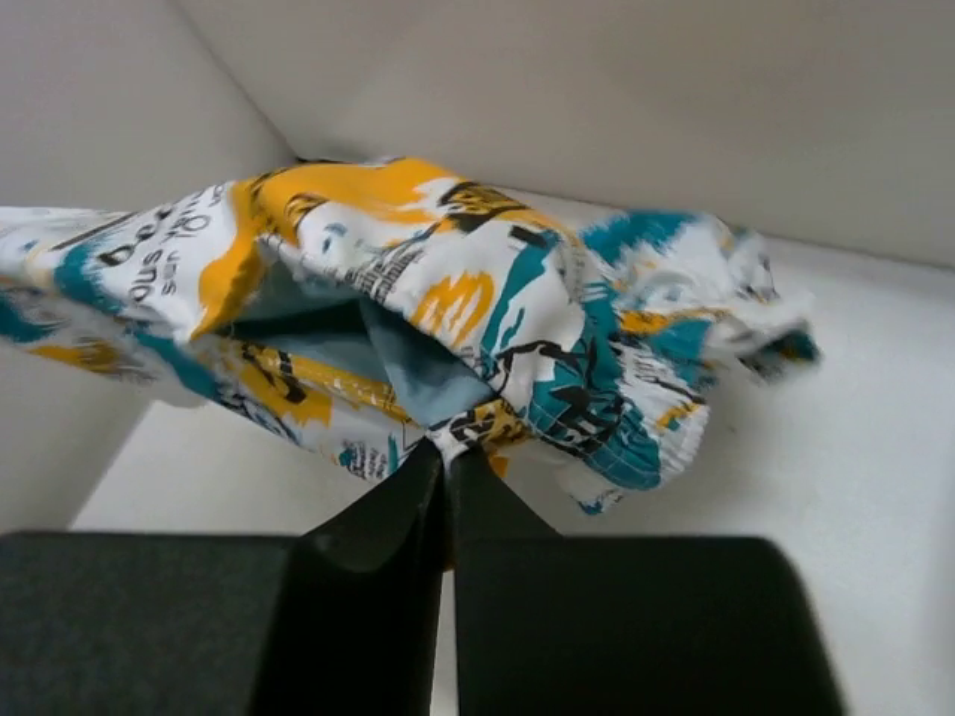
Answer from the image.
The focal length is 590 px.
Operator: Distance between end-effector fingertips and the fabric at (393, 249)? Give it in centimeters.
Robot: 4.8 centimetres.
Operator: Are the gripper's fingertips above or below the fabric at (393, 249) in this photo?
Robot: Below.
